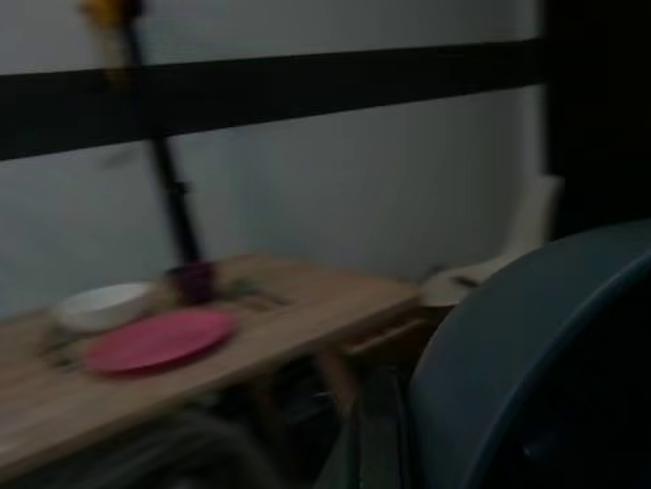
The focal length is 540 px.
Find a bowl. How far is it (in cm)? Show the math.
Pixel: (105, 308)
Opposite edges: (57, 320), (151, 297)
Size in pixels = sqrt((151 - 57)^2 + (320 - 297)^2) = 97 px
True size: about 16.4 cm
Depth = focal length * true size / size in pixels = 540 * 16.4 / 97 = 91.3 cm
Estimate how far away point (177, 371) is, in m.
0.680
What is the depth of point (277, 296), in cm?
90.9
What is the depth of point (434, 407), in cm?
8.1
